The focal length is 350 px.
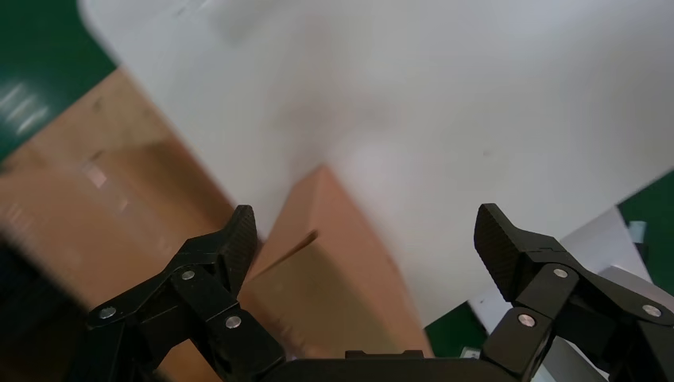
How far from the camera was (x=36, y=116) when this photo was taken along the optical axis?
578 millimetres

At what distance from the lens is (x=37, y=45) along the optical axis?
0.553 m

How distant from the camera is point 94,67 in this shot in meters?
0.565

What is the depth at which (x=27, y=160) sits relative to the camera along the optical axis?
1.874ft

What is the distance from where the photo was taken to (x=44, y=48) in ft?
1.813

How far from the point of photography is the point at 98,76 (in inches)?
22.30

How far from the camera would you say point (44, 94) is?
0.573m

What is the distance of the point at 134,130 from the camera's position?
0.568 m

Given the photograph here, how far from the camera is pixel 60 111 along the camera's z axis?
575 mm
